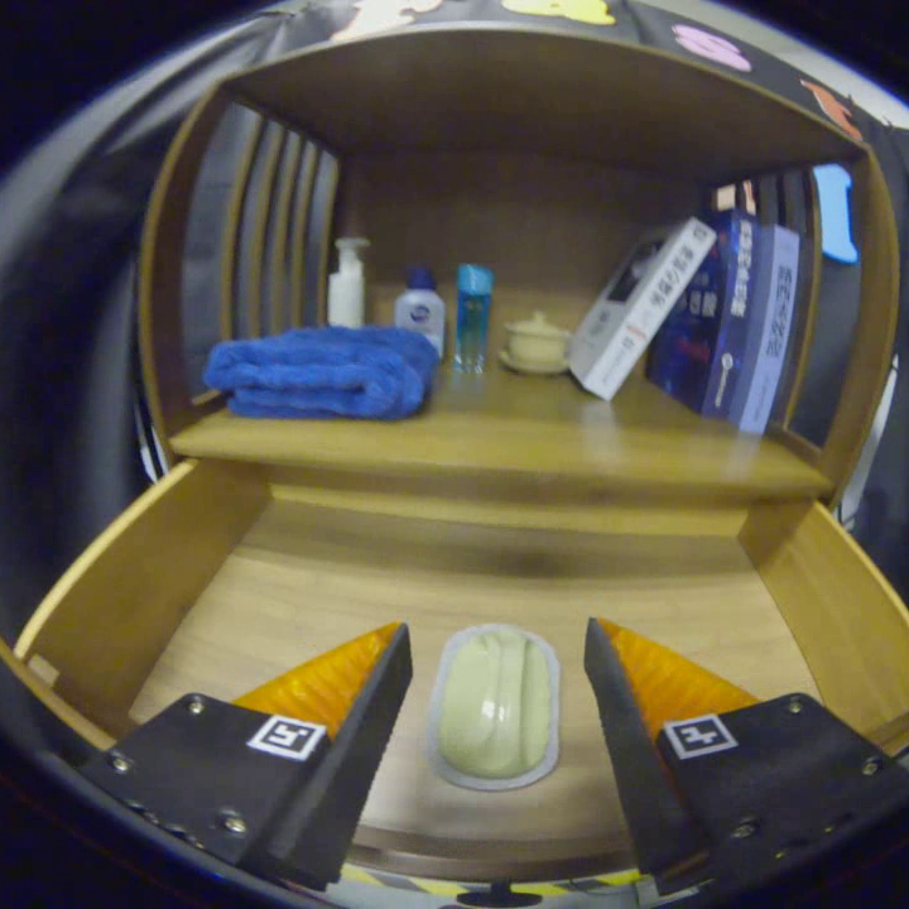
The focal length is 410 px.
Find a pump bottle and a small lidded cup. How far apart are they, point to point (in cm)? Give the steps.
Pump bottle: at (345, 285), depth ≈ 43.1 cm
Small lidded cup: at (535, 342), depth ≈ 44.9 cm
Gap in the image plane ≈ 24.7 cm
Depth gap = 44.9 − 43.1 = 1.8 cm
Distance = √(gap in the image plane² + depth gap²) = √(24.7² + 1.8²) = 24.8 cm
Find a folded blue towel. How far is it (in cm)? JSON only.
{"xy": [322, 369], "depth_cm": 27.3}
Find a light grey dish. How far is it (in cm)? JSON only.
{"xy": [495, 703], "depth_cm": 20.5}
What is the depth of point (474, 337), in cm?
46.9
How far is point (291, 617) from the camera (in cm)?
25.6
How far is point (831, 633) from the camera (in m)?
0.221
